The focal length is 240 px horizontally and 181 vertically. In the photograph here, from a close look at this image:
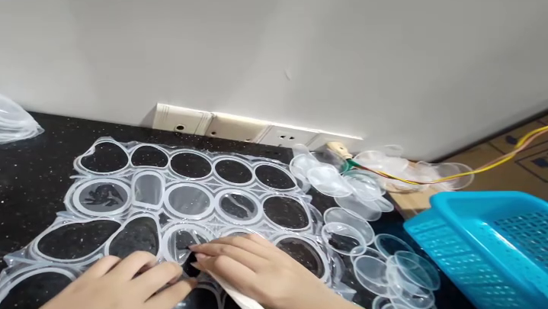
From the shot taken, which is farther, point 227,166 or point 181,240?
point 227,166

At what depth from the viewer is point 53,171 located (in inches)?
7.77

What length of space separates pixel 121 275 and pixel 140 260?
0.019m

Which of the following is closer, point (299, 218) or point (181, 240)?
point (181, 240)

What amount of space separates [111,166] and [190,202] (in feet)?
0.377

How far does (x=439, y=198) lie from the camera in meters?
0.355

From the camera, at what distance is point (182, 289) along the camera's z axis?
0.520 ft

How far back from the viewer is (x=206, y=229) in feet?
0.787

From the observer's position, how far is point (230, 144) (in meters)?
0.389

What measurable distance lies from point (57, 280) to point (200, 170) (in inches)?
8.67

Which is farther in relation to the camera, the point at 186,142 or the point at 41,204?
the point at 186,142

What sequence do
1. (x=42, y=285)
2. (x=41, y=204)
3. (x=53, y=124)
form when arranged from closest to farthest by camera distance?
1. (x=42, y=285)
2. (x=41, y=204)
3. (x=53, y=124)

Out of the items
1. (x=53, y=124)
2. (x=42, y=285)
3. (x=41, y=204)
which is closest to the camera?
(x=42, y=285)

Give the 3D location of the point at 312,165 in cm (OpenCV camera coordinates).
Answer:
(5.5, 2.4, 42.6)

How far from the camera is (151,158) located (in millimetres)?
285

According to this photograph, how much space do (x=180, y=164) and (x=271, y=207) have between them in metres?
0.138

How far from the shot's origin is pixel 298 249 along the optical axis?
0.918ft

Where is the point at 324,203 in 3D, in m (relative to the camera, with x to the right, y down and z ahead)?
(0.065, 0.089, 0.369)

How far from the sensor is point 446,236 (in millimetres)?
343

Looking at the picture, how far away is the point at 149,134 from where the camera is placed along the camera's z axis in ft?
1.059

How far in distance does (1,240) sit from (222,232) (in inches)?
8.30

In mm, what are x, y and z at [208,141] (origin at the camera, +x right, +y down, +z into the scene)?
(-98, -29, 372)

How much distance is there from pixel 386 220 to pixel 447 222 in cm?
7.5
